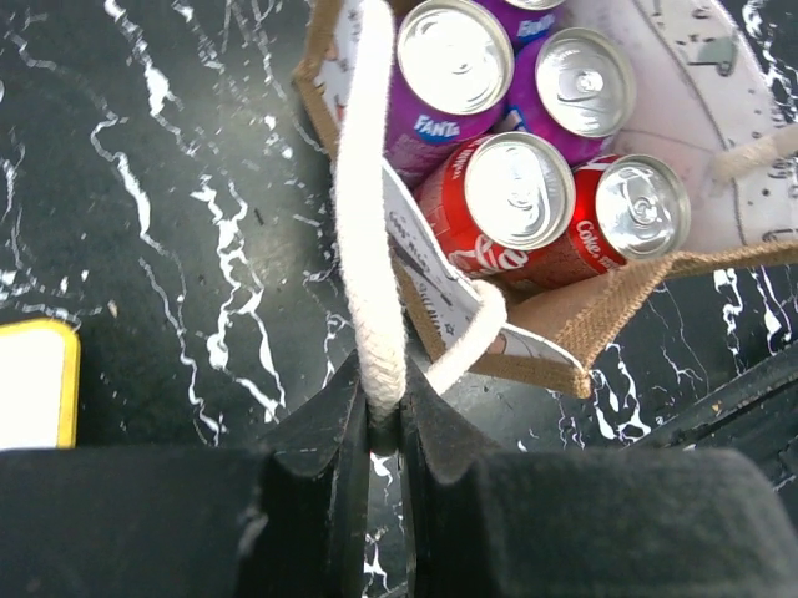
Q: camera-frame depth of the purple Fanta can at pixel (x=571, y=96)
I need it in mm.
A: Roughly 226 mm from the viewpoint.
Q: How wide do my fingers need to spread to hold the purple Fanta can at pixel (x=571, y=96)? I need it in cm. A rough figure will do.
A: Approximately 6 cm.
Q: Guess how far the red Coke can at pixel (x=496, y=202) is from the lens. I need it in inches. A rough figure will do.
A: Its depth is about 8 in.
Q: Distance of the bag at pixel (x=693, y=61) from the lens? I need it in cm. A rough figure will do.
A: Roughly 22 cm from the viewpoint.
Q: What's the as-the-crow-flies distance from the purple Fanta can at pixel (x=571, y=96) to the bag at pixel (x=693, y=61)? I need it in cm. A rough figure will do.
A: Close to 5 cm.
